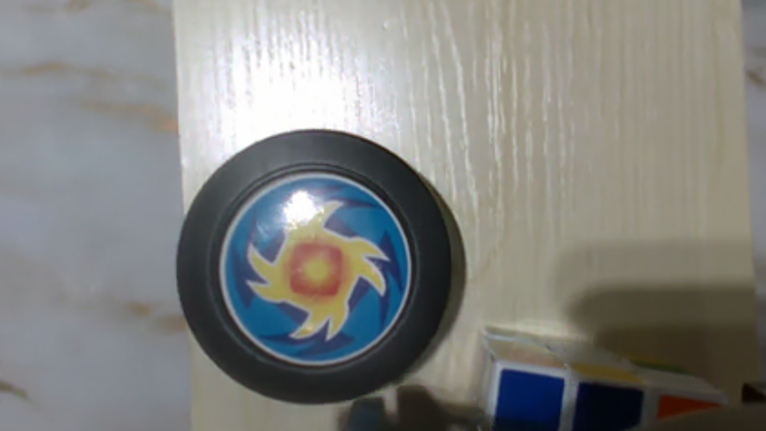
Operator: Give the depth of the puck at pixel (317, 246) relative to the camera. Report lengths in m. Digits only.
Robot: 0.214
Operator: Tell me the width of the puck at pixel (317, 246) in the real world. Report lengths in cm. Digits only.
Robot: 7.3
